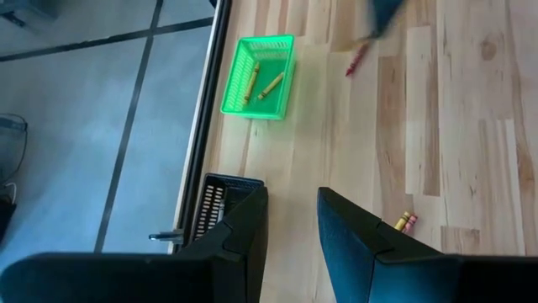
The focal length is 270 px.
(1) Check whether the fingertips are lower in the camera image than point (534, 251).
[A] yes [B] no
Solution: [B]
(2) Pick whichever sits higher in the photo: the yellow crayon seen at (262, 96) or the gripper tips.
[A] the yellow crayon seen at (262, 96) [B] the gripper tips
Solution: [A]
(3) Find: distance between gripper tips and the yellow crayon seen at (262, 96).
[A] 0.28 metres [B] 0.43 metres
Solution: [B]
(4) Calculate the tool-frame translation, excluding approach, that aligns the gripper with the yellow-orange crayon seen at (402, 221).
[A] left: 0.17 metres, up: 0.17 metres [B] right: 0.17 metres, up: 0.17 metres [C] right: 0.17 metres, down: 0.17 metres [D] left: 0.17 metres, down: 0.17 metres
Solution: [C]
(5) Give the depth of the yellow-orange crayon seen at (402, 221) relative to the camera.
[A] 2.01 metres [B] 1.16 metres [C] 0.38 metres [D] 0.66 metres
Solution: [C]
